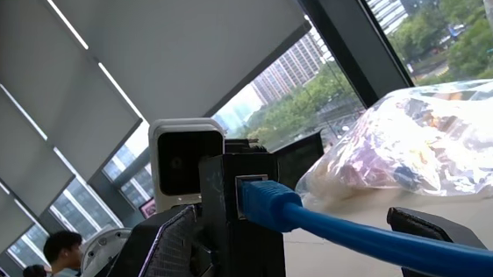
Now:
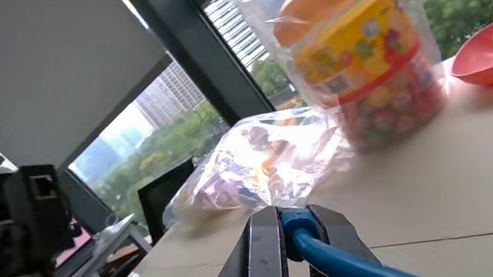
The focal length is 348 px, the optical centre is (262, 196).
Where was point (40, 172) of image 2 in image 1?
moved
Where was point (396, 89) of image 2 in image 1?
out of view
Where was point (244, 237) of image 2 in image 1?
on the gripper
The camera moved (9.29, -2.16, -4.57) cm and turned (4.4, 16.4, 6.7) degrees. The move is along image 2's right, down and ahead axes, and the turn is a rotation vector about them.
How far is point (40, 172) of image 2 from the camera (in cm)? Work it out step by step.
Match in image 1: it moved, so can't triangulate
Depth ≈ 20.9 cm
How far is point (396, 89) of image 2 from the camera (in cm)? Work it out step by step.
Match in image 1: out of view, so can't triangulate
Depth ≈ 39.4 cm
